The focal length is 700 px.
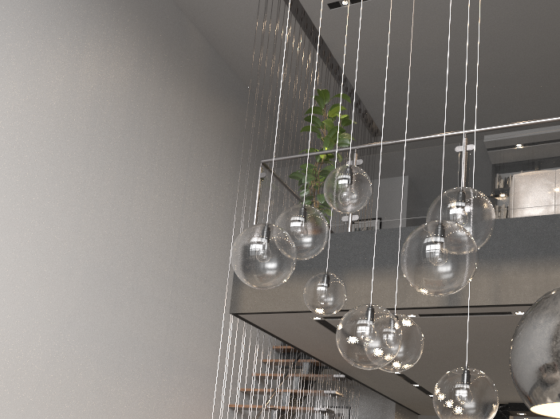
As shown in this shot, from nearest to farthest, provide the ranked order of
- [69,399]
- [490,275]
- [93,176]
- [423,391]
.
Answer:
1. [490,275]
2. [69,399]
3. [93,176]
4. [423,391]

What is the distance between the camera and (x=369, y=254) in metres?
5.10

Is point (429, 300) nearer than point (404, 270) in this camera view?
No

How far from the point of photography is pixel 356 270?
5.10 m

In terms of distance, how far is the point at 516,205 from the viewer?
487 cm

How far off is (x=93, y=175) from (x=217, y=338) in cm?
241

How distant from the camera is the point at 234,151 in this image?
825 centimetres

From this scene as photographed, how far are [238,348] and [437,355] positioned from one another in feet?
8.37

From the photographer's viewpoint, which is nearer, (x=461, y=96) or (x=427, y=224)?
(x=427, y=224)

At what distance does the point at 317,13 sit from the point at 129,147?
237cm

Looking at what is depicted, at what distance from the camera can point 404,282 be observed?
4.90m

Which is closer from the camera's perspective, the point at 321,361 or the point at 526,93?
the point at 321,361

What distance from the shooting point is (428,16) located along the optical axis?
23.9 feet

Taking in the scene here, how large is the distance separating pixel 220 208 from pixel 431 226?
577 cm

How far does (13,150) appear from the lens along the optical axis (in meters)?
5.20

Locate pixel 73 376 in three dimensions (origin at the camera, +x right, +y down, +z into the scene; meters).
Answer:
(-1.66, 1.32, 5.42)

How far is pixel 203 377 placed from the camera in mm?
7139

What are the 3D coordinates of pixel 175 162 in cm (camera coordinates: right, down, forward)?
(-104, -45, 712)

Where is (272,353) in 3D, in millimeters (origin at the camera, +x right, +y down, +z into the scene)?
(-93, 1794, 8620)

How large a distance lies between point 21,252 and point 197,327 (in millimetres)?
2441

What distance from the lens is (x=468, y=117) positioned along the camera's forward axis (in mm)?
8868

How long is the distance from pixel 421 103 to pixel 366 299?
4267 millimetres

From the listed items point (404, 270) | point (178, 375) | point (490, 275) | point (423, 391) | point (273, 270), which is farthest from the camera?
point (423, 391)
